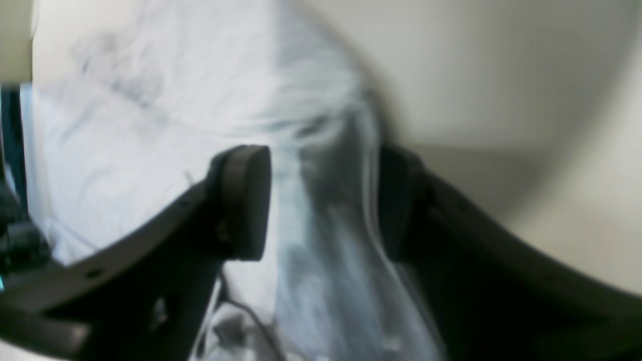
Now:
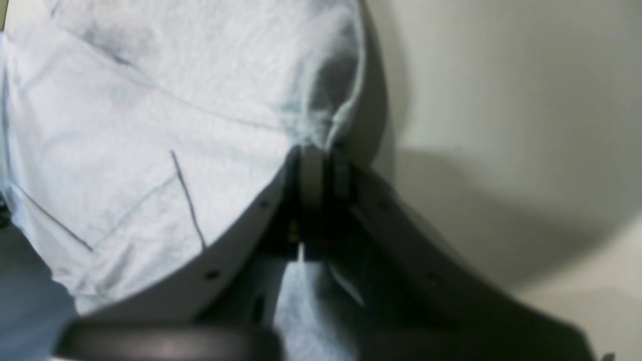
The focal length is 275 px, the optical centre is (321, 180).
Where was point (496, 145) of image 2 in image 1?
[426, 139]
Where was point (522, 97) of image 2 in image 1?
[439, 99]
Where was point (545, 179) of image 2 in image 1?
[467, 162]
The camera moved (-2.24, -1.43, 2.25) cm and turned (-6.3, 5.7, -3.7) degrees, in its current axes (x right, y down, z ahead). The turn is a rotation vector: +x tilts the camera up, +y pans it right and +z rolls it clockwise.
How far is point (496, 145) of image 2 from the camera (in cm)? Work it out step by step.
Same point in image 1: (426, 139)
Lens distortion: small
With the camera's turn undone = (426, 139) rotated by (6.3, -5.7, 3.7) degrees = (401, 115)
Shift in x = 401 - 496 = -95 px
Pixels from centre = 401 - 321 = 80 px
Depth = (focal length * move right - pixels from centre * move ahead) / shift = (275 * (-2.24) - 80 * 2.25) / (-95) = (-616 - 180) / (-95) = -796 / (-95) = 8.4 cm
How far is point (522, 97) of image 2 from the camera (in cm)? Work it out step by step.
Same point in image 1: (439, 99)
Lens distortion: small
With the camera's turn undone = (439, 99) rotated by (6.3, -5.7, 3.7) degrees = (417, 76)
Shift in x = 417 - 522 = -105 px
Pixels from centre = 417 - 321 = 96 px
Depth = (focal length * move right - pixels from centre * move ahead) / shift = (275 * (-2.24) - 96 * 2.25) / (-105) = (-616 - 216) / (-105) = -832 / (-105) = 7.9 cm
